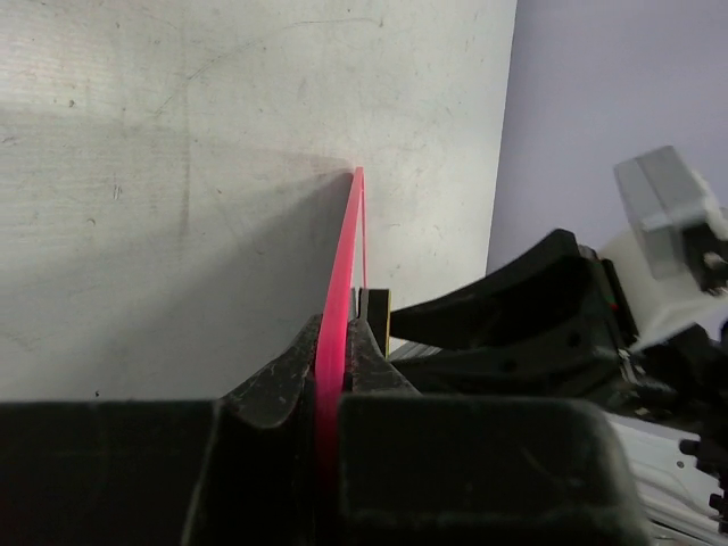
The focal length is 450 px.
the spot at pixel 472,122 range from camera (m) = 0.617
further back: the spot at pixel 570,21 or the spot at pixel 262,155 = spot at pixel 570,21
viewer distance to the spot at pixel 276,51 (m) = 0.302
